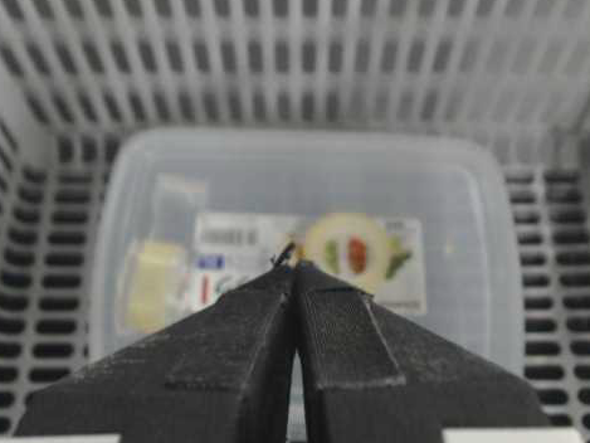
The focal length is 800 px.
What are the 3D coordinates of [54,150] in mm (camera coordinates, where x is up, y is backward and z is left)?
(46, -526, 156)

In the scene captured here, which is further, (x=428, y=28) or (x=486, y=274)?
(x=428, y=28)

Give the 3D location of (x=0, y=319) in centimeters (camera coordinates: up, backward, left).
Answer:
(-5.7, -46.7, 17.1)

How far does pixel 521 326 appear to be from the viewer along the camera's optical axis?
383 mm

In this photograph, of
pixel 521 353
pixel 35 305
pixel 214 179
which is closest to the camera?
pixel 521 353

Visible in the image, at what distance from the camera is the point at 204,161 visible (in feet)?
1.400

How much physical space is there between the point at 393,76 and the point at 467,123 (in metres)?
0.066

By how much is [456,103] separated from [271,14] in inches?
5.30

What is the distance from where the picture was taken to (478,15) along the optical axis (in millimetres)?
443

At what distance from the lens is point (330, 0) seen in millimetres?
434

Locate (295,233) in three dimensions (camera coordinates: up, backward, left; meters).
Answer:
(-0.006, -0.406, 0.000)

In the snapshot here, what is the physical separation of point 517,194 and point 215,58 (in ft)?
0.690

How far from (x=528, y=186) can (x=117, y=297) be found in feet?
0.922

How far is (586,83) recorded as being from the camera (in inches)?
19.10

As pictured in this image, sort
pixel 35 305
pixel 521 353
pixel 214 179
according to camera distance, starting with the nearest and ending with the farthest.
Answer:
pixel 521 353 < pixel 214 179 < pixel 35 305

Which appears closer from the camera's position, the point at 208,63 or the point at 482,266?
the point at 482,266

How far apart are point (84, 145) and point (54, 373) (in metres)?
0.153

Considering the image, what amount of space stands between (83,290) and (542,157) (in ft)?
1.001

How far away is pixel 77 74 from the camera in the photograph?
48.6 centimetres

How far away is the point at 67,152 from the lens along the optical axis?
53.2 centimetres

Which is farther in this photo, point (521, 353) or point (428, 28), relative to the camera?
point (428, 28)

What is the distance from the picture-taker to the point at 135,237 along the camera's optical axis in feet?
1.306

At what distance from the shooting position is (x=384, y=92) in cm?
49.6
